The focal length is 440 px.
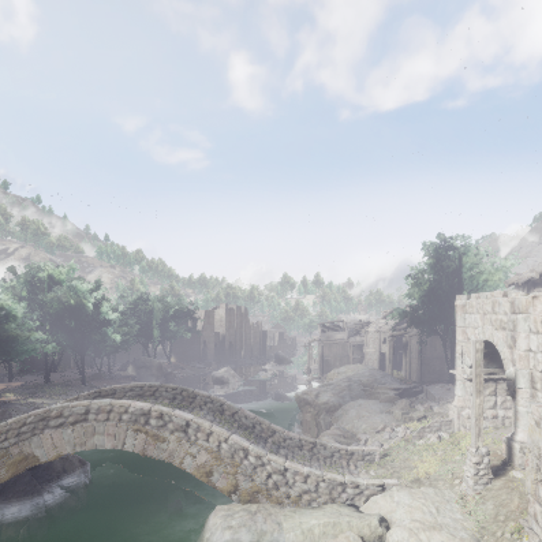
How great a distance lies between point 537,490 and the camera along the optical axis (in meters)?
9.11

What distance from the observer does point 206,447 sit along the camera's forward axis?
49.3ft

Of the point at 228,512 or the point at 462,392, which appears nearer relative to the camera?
the point at 228,512

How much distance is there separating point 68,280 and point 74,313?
11.0 ft

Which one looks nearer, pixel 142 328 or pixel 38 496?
pixel 38 496

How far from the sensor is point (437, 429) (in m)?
19.1

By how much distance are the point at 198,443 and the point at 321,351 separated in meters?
60.9

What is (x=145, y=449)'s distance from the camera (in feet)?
49.9

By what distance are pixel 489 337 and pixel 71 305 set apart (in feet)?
138

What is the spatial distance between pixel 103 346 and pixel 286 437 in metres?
43.1

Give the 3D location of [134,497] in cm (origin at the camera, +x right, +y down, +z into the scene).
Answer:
(-604, 1027, 1947)

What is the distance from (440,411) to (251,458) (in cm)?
1392

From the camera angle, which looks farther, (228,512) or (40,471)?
(40,471)

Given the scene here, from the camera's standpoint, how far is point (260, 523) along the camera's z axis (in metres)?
13.4

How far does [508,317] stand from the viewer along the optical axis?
50.2 feet

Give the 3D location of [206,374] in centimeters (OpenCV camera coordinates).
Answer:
(-1053, 1804, 7425)

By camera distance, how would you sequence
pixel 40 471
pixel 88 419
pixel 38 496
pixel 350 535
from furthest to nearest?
pixel 40 471
pixel 38 496
pixel 88 419
pixel 350 535

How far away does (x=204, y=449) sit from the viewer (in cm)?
1502

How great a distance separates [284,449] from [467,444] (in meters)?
7.54

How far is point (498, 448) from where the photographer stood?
15.5 meters

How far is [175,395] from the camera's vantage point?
1907cm

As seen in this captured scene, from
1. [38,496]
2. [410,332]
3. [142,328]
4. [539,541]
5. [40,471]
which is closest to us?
[539,541]

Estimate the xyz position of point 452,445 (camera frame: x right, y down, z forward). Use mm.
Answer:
(7654, 7418, 16994)
